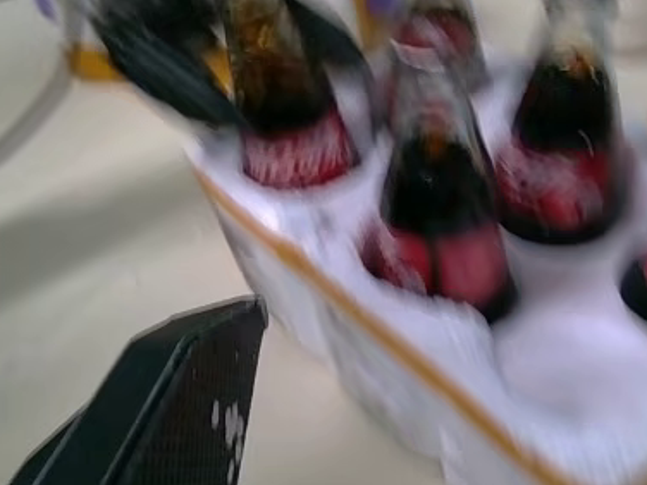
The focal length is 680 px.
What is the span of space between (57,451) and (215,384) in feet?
0.068

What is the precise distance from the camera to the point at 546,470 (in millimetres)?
193

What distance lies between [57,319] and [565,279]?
27.9 centimetres

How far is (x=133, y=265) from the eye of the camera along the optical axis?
42.4 cm

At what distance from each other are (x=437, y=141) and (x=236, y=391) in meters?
0.162

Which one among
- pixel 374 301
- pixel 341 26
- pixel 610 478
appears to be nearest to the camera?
pixel 610 478

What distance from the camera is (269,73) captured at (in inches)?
11.45

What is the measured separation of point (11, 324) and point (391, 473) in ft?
0.776

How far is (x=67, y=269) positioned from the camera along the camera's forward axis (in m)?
0.428

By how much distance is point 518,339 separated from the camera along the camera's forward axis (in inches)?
10.54

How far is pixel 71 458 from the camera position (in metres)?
0.063

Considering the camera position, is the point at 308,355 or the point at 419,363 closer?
the point at 419,363

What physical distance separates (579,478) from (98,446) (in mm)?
161

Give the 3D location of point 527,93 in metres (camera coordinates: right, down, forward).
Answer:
(0.087, -0.063, 0.283)

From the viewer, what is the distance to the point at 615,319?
27.0 centimetres

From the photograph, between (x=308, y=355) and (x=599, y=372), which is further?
(x=308, y=355)

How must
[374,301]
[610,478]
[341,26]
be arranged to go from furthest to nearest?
[341,26]
[374,301]
[610,478]

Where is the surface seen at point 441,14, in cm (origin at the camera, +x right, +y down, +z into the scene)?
(5.7, -10.8, 32.3)

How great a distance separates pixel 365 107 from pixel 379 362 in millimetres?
136

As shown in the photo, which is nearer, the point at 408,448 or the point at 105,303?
the point at 408,448

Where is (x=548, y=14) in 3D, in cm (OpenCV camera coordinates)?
(8.7, -8.9, 25.9)

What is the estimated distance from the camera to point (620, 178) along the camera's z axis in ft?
0.970

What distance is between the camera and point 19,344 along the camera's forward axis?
0.388m
